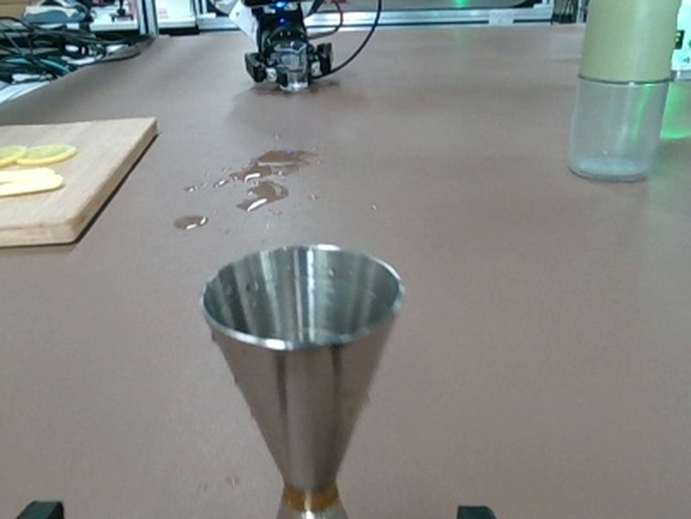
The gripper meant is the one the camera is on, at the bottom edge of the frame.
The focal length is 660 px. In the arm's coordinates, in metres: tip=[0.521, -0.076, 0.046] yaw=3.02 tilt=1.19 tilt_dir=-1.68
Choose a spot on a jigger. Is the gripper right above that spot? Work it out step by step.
Jigger: at (303, 465)
Spot straight below the gripper: (263, 516)
Gap right in the image: about 0.011 m
Gap up in the image: about 0.006 m
Image right, in the arm's axes = (cos(yaw), sin(yaw)) = (cos(3.02), sin(3.02)) = (-0.993, 0.121)
Image up, in the arm's axes = (-sin(yaw), cos(yaw)) = (-0.121, -0.993)
Move = gap right * image right + gap up * image up = 0.011 * (-0.993, 0.121) + 0.006 * (-0.121, -0.993) = (-0.012, -0.005) m
Goal = tip + move = (0.521, -0.076) + (-0.012, -0.005) = (0.509, -0.081) m
Distance to move = sqrt((-0.012)^2 + (-0.005)^2) = 0.013 m
Lined up (within 0.02 m)? 0.013 < 0.02, so yes
